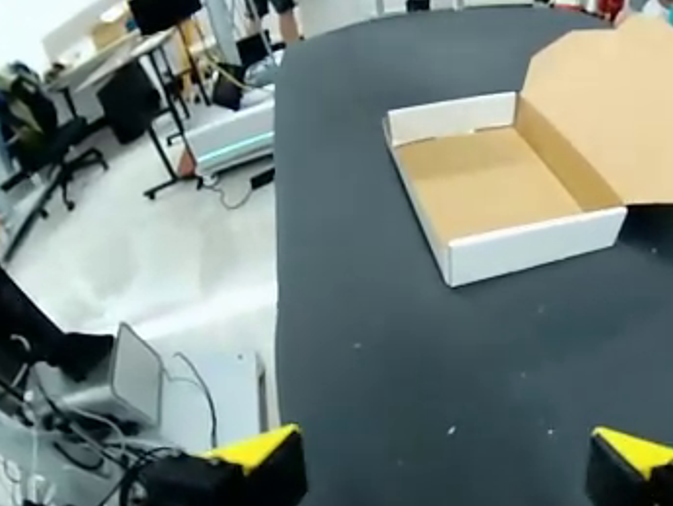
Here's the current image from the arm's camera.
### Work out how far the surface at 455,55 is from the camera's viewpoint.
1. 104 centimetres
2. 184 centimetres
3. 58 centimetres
3

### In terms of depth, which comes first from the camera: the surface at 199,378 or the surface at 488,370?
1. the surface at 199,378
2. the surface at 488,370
2

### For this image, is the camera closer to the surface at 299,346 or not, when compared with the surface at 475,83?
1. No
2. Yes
2

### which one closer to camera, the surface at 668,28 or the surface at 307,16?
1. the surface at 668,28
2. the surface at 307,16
1

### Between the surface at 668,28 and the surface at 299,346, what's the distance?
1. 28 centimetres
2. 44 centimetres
2

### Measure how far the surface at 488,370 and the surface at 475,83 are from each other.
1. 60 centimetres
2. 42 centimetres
2

